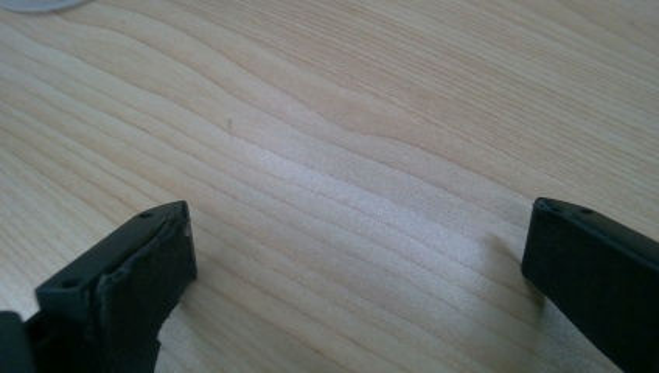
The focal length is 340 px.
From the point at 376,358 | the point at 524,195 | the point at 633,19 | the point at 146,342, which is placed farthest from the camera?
the point at 633,19

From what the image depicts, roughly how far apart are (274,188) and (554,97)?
0.357 ft

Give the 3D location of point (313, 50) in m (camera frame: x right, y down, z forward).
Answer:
(-0.006, -0.055, 0.137)

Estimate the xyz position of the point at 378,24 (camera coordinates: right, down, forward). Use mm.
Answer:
(21, -69, 143)

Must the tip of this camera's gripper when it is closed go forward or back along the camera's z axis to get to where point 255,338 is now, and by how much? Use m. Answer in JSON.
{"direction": "back", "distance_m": 0.023}

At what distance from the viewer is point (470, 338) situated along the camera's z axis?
0.09 meters

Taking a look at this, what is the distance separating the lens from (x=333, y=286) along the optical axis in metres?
0.10

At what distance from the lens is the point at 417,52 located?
13.6 cm

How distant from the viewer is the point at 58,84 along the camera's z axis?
5.08 inches

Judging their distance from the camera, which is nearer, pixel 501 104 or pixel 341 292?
pixel 341 292

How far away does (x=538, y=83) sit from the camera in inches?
5.05

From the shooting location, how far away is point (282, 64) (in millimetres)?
133

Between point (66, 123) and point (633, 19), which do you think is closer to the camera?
point (66, 123)

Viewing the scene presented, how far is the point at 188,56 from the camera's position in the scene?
135mm

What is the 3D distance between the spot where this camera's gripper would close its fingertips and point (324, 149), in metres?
0.02

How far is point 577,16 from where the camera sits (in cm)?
14.5

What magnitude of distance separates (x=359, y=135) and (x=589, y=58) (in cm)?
10.1

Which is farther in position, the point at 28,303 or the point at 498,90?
the point at 498,90

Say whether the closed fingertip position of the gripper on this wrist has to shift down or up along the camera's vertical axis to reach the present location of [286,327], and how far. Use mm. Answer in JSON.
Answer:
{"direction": "down", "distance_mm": 31}

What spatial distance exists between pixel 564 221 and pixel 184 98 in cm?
12.4

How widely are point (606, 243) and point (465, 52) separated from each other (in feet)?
0.32

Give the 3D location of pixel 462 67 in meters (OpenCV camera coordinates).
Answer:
(0.052, -0.047, 0.132)

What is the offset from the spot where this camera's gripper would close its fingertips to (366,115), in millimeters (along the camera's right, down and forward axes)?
(5, -32, 9)

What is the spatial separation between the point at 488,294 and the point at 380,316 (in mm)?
31

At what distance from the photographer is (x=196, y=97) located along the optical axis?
0.413ft

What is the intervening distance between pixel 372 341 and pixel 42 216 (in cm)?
10.7

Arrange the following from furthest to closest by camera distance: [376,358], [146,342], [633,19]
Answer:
[633,19] > [376,358] > [146,342]
